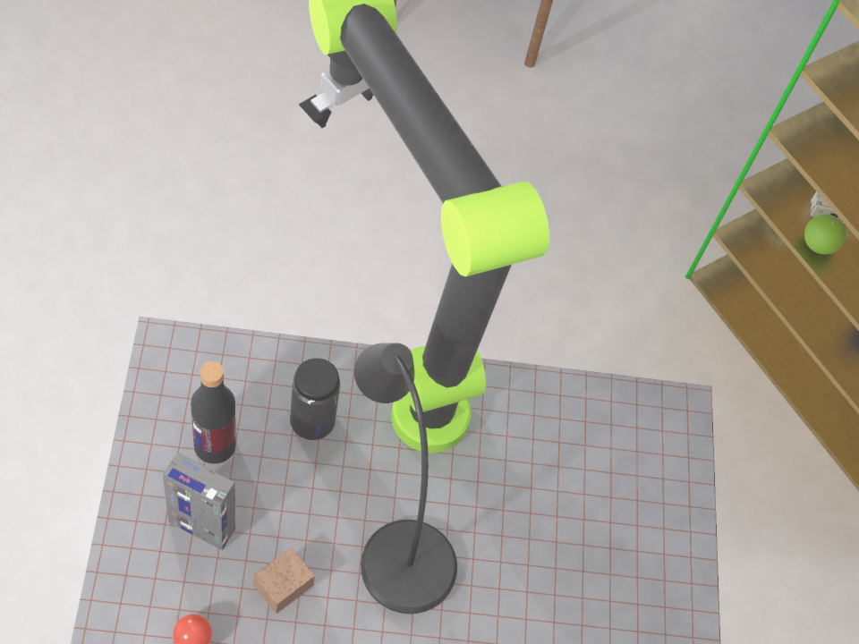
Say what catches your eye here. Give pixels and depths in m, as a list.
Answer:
- box [284, 580]: 1.846 m

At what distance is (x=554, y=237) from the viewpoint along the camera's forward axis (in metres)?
3.274

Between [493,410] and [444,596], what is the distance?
0.309 metres

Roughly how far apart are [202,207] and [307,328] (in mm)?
402

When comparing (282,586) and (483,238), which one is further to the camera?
(282,586)

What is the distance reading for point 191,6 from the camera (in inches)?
137.61

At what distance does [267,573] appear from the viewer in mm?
1848

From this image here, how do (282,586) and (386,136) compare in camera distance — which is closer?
(282,586)

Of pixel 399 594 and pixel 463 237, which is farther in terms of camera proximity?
pixel 399 594

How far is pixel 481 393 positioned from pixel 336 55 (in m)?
0.511

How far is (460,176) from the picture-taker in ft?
5.158

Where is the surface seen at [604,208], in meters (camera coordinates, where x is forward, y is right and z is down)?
(3.334, 0.427, -0.276)

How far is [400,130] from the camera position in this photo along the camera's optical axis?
1.678 m

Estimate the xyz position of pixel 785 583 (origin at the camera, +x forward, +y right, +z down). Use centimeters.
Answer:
(290.3, 75.6, 55.6)

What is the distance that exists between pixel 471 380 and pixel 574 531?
0.938 ft

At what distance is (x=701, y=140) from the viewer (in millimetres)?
3476

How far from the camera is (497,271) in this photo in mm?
1580

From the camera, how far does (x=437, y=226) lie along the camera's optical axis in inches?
127.93
